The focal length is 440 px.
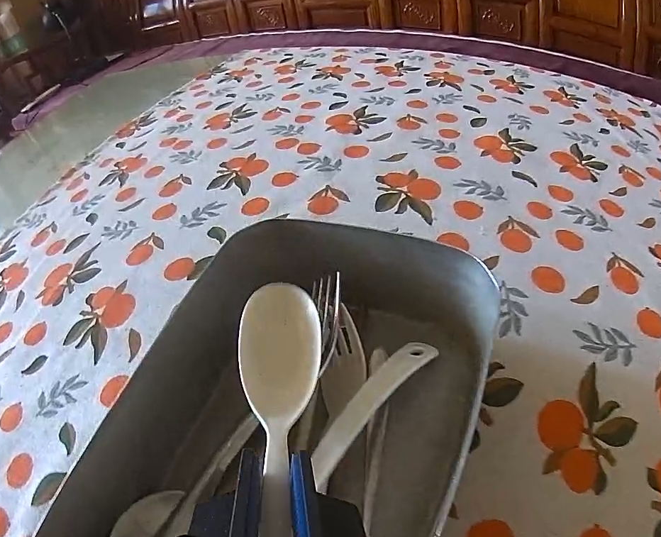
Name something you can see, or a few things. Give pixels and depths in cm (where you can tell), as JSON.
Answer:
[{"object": "metal spoon", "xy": [142, 517], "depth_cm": 14.2}, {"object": "fork", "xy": [327, 298]}, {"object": "white spoon", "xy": [281, 340], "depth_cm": 15.1}, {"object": "metal tray", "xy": [348, 233], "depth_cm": 19.8}]

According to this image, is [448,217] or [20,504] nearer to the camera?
[20,504]

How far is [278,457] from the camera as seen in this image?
12.0 cm

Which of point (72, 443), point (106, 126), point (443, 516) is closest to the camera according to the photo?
point (443, 516)

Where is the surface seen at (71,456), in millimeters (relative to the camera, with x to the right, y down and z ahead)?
(-134, 93, 182)

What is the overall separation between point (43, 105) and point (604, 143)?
154.9 cm

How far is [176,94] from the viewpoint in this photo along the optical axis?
55.7cm

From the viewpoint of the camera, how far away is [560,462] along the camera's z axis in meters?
0.16

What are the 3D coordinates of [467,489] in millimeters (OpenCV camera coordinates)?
(59, 87, 157)

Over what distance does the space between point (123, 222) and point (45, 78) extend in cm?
154.3

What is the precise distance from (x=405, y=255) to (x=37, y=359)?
235mm

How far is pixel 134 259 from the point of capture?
29.1 cm

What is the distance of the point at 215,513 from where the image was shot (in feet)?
0.28

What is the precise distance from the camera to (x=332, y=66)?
53.9 centimetres

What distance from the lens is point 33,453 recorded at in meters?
0.18

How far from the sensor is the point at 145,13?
1422mm

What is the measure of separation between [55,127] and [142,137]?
0.30 metres

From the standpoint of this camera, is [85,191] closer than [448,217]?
No
